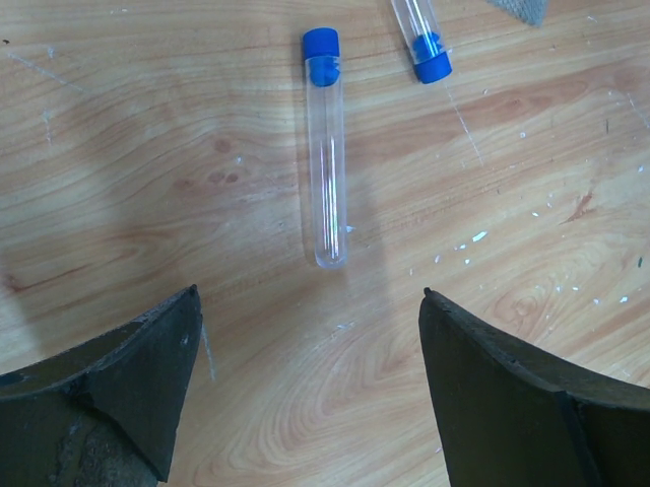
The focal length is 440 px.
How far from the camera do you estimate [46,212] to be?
0.425 feet

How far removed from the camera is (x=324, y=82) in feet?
0.525

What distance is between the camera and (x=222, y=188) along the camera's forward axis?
15.2 centimetres

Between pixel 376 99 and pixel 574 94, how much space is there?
11.9 cm

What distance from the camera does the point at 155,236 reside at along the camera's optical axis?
14.4 cm

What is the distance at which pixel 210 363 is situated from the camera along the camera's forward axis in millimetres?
157

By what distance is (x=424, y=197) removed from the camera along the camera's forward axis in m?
0.191

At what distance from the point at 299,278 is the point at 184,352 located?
0.182ft

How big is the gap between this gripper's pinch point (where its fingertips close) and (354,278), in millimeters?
35

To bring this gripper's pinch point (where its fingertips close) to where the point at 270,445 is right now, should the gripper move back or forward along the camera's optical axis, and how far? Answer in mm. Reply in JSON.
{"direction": "forward", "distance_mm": 22}

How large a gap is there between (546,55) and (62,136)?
0.213 metres

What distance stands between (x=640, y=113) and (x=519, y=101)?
0.097 metres

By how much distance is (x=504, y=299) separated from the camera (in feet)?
0.719

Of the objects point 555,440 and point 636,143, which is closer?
point 555,440

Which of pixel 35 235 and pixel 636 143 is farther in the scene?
pixel 636 143

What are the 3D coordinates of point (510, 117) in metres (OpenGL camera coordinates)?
(0.087, 0.059, -0.208)

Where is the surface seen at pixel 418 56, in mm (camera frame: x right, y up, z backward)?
(38, 75, -178)

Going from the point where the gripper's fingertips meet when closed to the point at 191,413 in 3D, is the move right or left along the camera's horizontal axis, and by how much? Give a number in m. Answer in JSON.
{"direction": "left", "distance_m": 0.043}

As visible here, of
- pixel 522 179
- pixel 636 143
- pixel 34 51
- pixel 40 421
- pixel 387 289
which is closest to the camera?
pixel 40 421

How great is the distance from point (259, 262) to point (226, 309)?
0.068 ft

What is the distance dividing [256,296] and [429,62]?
0.115 meters

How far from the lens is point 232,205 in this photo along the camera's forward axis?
0.154 meters

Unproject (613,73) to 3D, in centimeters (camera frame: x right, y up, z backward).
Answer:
(15.5, 9.1, -23.7)

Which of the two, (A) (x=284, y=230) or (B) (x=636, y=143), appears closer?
(A) (x=284, y=230)

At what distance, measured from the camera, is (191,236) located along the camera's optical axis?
5.88 inches

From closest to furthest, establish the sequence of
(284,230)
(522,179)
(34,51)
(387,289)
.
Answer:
(34,51) < (284,230) < (387,289) < (522,179)

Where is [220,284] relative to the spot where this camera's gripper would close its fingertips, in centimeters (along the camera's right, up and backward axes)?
(-3.2, 0.4, -0.6)
